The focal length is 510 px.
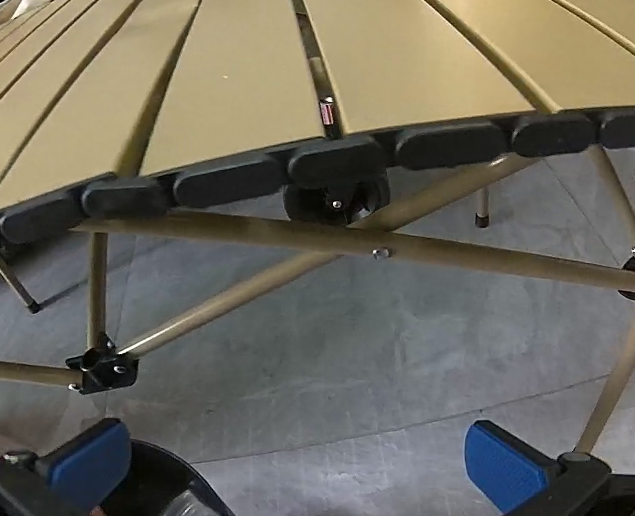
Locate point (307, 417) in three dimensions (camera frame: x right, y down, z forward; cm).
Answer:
(-1.3, 20.1, 62.8)

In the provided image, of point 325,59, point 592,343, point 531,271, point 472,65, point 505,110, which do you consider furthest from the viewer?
point 592,343

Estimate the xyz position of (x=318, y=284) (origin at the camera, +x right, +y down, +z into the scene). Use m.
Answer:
(0.001, 0.041, 0.790)

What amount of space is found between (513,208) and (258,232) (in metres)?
0.694

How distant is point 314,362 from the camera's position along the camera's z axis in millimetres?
686

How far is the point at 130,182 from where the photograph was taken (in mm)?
137

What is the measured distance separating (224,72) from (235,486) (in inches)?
20.56

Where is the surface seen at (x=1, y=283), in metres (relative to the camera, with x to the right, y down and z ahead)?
(-0.685, 0.043, 0.963)

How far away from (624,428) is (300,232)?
51.8 cm

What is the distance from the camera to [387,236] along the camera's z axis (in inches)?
10.43

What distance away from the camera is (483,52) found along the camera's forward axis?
0.171m

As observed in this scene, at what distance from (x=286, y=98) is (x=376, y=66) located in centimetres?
3.3

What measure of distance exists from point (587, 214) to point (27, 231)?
863 mm

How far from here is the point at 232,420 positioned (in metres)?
0.642

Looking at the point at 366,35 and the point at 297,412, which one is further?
the point at 297,412

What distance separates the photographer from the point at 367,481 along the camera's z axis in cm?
55.1

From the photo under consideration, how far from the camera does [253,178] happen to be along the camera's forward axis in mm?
135

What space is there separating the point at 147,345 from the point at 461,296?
51.2 centimetres

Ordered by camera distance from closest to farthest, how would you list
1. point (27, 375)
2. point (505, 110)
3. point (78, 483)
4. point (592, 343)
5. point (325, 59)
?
point (78, 483)
point (505, 110)
point (325, 59)
point (27, 375)
point (592, 343)

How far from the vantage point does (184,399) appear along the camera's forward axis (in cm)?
67.7

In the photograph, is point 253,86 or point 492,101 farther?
point 253,86

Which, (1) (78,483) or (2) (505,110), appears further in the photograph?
(2) (505,110)

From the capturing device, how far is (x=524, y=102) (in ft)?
0.441
